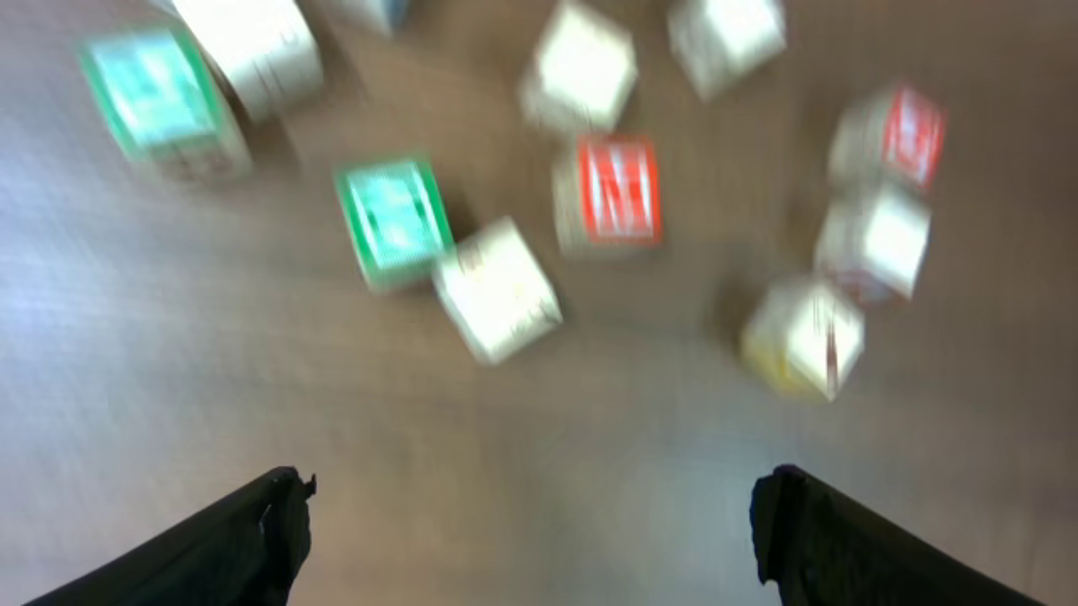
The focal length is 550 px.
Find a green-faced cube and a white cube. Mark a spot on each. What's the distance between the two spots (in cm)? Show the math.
Green-faced cube: pixel (391, 199), depth ≈ 17.5 cm
White cube: pixel (578, 83), depth ≈ 19.7 cm
Gap across the image ≈ 7.7 cm
Depth gap = 19.7 - 17.5 = 2.2 cm
Straight-line distance = sqrt(gap across the image^2 + depth gap^2) = sqrt(7.7^2 + 2.2^2) = 8.0 cm
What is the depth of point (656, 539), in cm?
21.9
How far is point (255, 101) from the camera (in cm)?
18.1
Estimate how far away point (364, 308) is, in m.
0.198
